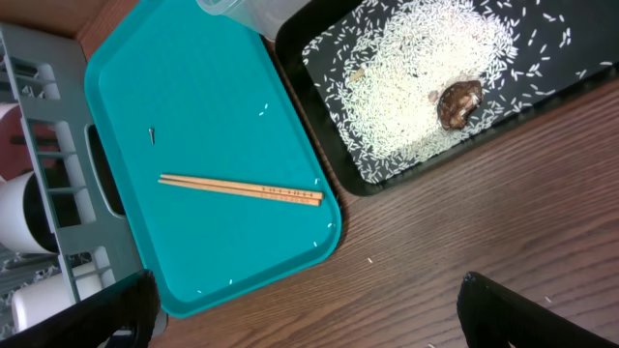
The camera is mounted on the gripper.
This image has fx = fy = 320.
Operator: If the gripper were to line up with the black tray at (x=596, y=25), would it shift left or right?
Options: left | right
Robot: right
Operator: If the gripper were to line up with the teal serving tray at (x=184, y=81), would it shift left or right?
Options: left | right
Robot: left
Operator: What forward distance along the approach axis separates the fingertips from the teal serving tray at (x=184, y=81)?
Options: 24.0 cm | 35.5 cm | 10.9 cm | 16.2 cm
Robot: 35.5 cm
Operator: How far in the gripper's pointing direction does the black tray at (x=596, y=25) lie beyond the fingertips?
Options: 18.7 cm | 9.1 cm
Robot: 18.7 cm
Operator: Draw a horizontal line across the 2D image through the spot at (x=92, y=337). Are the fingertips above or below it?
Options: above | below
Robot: above
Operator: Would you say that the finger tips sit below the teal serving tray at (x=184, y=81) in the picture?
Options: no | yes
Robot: yes
